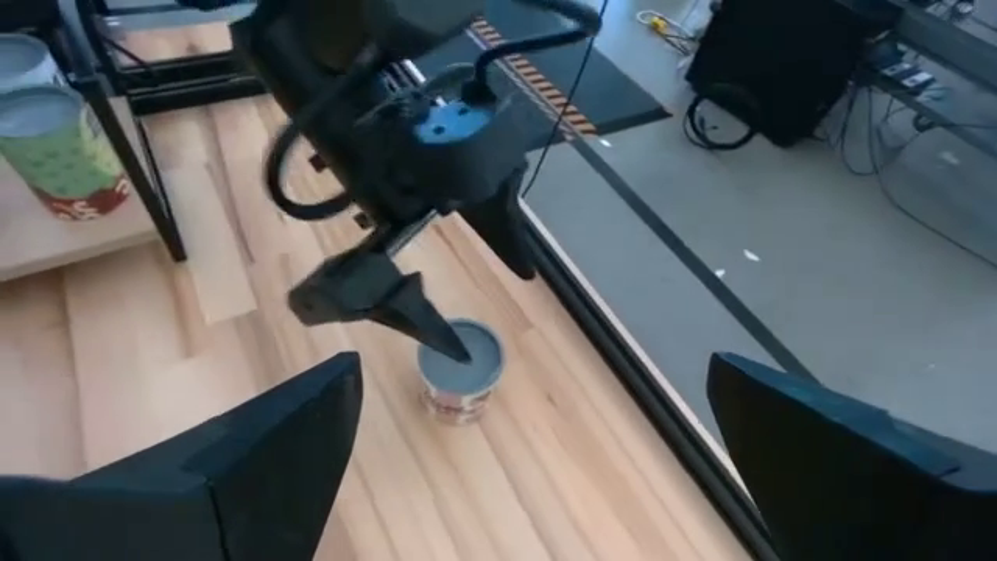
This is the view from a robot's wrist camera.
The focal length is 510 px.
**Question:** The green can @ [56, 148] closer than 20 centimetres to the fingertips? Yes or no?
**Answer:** No.

